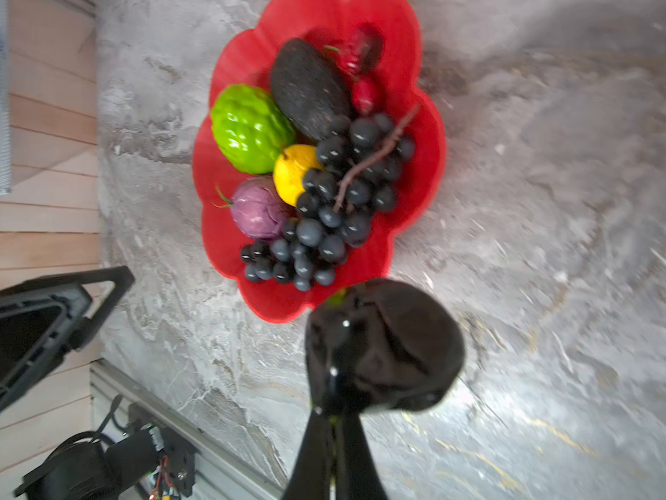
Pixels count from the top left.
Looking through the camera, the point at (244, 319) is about 34 cm away.
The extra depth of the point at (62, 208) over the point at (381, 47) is 38 cm.
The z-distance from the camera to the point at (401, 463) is 24 cm.
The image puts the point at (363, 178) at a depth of 18 cm.
